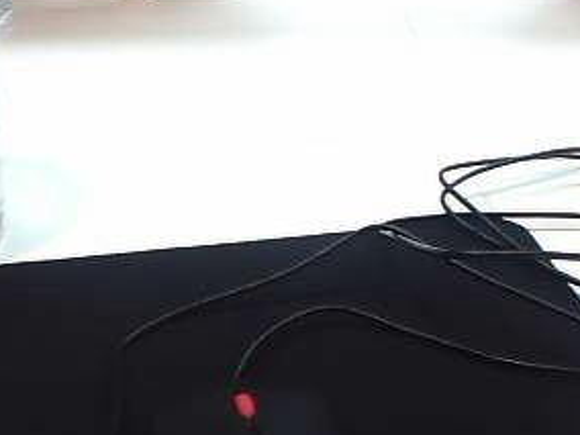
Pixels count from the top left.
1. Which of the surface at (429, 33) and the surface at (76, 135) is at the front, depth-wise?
That's the surface at (76, 135).
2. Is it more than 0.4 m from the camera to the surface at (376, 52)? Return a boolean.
true
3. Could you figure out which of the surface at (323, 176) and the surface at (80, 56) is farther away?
The surface at (80, 56) sits farther back.
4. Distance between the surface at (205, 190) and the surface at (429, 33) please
It comes to 0.266 m.
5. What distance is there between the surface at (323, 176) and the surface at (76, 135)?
That's roughly 0.141 m.
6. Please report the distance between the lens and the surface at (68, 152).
Estimated at 0.490 m.
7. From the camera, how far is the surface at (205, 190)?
Maybe 0.458 m.
